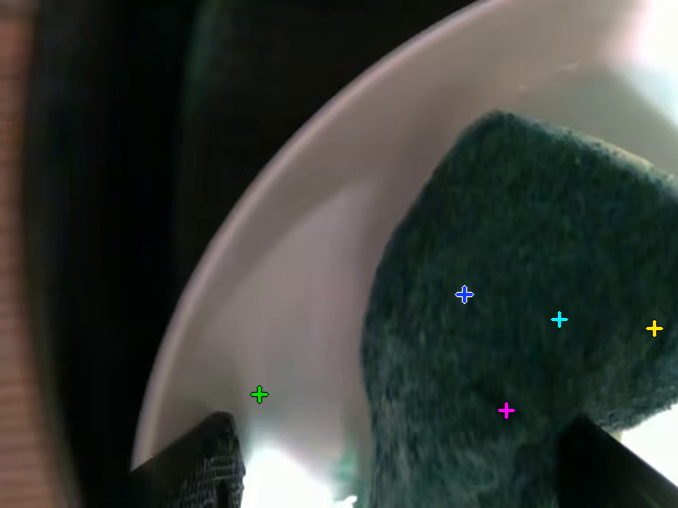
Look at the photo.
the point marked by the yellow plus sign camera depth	8.8 centimeters
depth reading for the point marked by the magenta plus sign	8.9 centimeters
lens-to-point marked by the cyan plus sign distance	8.9 centimeters
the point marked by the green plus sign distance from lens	10.0 centimeters
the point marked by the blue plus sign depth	9.1 centimeters
